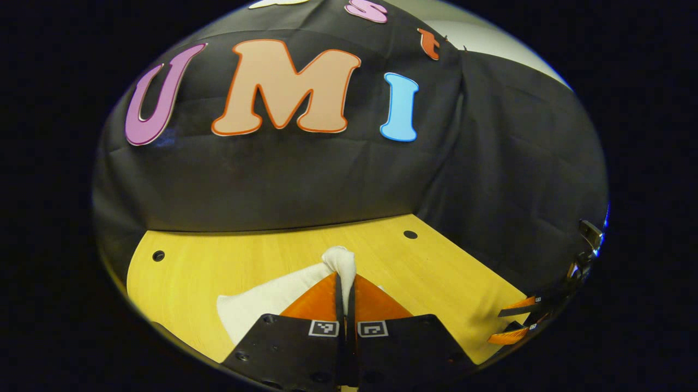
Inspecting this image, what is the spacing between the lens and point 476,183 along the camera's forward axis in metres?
0.691

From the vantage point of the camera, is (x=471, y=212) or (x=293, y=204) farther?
(x=471, y=212)

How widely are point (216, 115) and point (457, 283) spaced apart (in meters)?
0.796

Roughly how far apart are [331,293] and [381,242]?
476mm

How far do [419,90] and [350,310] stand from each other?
632mm

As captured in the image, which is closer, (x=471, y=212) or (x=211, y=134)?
(x=211, y=134)

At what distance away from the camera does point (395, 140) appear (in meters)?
0.514

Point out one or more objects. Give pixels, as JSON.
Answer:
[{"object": "cloth", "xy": [337, 258]}]

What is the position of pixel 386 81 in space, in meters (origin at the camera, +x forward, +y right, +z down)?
(0.384, 0.108, -0.387)

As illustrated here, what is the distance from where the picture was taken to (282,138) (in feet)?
1.245

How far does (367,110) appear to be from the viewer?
424mm

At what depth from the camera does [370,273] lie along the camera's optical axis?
0.427 meters

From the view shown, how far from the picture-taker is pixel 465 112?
0.574 metres

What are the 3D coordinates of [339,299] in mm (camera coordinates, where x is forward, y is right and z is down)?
(94, -6, 72)

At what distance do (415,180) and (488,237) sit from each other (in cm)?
55.3

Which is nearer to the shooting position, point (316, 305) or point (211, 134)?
point (316, 305)

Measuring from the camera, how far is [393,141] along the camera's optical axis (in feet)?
1.681

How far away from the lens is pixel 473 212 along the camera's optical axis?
730mm
